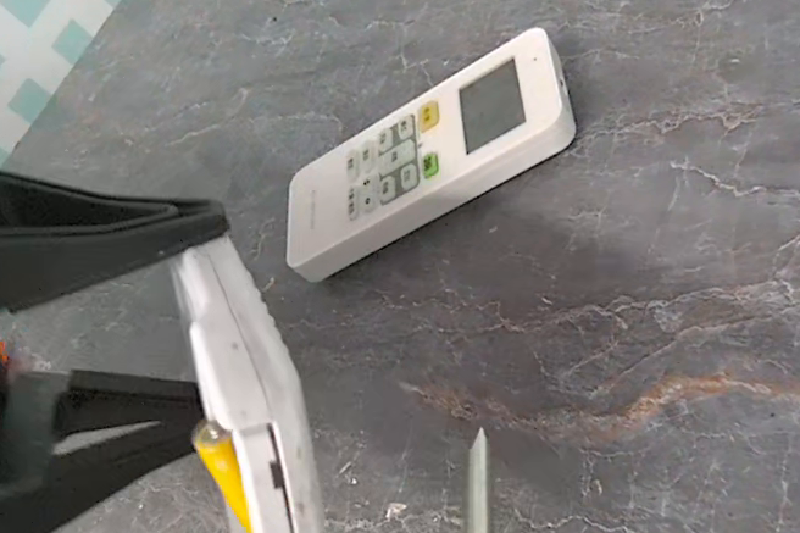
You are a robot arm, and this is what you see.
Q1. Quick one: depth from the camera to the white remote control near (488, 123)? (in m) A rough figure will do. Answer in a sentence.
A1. The camera sees the white remote control near (488, 123) at a depth of 0.31 meters.

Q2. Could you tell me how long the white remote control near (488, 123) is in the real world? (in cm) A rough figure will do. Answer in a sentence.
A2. Physically, the white remote control near (488, 123) is about 13 centimeters in length.

